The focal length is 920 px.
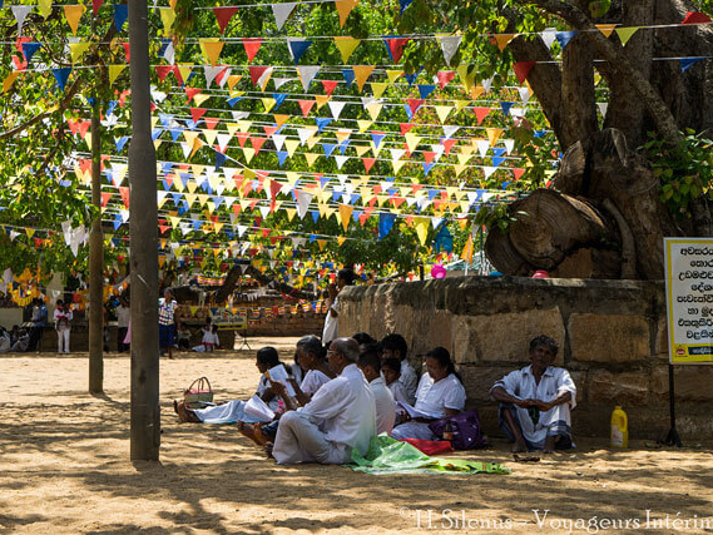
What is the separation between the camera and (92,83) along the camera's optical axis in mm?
10888

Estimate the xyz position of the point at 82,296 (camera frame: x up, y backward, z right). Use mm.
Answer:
(-778, -24994, -7410)

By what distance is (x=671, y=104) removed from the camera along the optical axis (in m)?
9.81

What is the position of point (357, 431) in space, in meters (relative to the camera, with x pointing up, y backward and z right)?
(-1.18, -6.64, 0.01)

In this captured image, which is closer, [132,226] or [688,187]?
[132,226]

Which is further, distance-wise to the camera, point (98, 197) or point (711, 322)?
point (98, 197)

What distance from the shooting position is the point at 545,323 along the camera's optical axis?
7861 millimetres

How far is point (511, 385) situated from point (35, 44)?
5.88m

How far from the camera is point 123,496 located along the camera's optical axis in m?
5.46

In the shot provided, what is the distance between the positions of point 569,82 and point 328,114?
1100 centimetres

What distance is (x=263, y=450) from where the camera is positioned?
7.48 meters

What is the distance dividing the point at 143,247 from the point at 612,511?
148 inches

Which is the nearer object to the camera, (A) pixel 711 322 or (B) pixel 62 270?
(A) pixel 711 322

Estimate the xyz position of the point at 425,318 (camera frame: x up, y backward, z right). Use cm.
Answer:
(-47, -844, 63)

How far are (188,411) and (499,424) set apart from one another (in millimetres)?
3477

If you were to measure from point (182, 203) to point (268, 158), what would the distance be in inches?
93.1

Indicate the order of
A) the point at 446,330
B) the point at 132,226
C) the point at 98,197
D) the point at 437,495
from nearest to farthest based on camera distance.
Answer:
the point at 437,495 < the point at 132,226 < the point at 446,330 < the point at 98,197

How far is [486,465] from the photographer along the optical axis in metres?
6.31

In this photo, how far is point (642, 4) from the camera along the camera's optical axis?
30.3 feet

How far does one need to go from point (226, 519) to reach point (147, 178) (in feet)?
9.60

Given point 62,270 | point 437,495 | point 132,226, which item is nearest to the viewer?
point 437,495

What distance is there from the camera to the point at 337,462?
22.0 feet

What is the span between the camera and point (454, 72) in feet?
36.1
